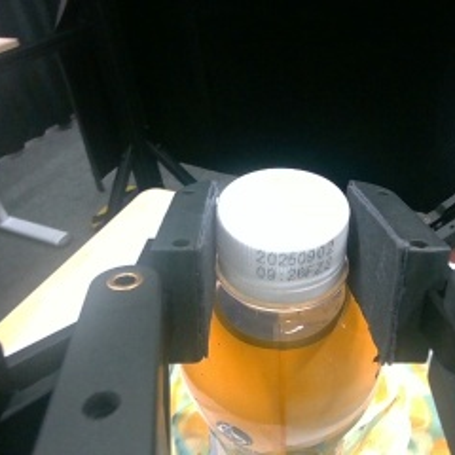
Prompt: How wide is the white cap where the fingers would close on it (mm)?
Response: 31

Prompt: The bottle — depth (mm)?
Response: 108

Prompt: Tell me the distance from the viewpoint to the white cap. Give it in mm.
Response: 104

